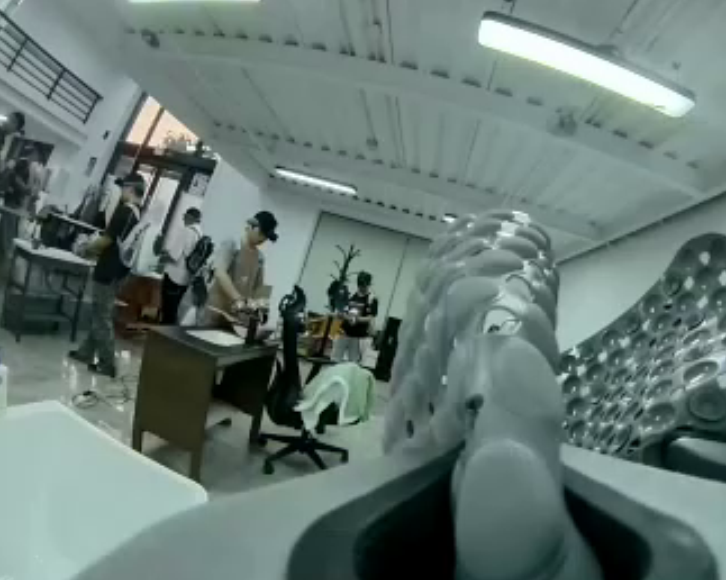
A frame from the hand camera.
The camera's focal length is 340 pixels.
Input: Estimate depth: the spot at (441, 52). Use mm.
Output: 1905 millimeters
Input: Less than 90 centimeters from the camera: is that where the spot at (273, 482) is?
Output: no
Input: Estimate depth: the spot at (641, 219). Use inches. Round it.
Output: 103 inches
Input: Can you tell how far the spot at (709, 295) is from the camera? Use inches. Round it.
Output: 6 inches
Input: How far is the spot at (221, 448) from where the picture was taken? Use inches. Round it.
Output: 89 inches
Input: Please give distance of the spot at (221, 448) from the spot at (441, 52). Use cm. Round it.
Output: 296 centimeters
